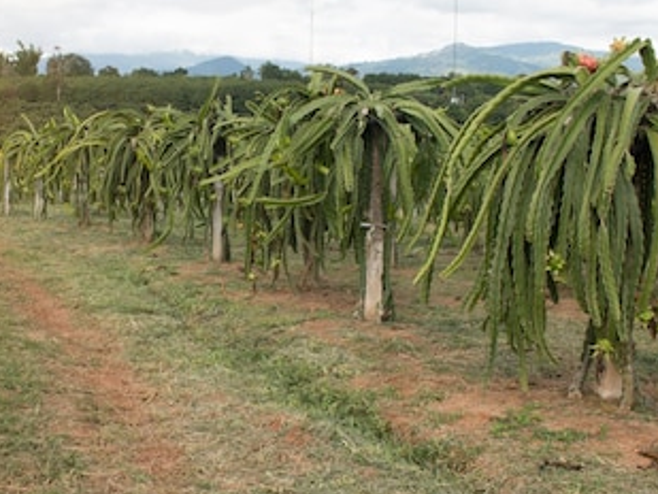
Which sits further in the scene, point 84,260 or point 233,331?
point 84,260

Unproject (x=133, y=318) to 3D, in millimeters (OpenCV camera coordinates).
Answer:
(-2032, 742, 8973)

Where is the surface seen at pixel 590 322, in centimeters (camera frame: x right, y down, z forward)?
(164, 47, 590)

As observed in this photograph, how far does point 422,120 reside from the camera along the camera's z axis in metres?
8.58

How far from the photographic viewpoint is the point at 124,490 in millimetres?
4575

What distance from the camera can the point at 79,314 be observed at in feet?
30.4

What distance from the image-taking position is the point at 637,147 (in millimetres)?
5872

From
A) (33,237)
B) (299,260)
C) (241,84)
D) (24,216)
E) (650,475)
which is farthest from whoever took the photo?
(241,84)

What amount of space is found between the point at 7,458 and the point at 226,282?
6.49m

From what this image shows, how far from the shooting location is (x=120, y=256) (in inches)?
551

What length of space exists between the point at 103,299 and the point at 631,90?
651 centimetres

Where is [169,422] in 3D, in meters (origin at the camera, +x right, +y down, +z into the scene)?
(-1.05, 1.16, 5.76)

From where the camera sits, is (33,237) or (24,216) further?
(24,216)

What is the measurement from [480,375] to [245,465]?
7.84 feet

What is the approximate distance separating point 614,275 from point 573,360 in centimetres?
216

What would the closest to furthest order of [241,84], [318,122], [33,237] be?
[318,122]
[33,237]
[241,84]

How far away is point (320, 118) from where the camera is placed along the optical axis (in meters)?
8.40

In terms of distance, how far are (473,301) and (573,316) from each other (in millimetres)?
3750

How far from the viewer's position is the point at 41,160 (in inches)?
858

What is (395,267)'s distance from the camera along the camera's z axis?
13303 millimetres

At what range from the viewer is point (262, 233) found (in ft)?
33.1

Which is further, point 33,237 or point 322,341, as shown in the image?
point 33,237

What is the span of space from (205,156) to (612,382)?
8011 mm
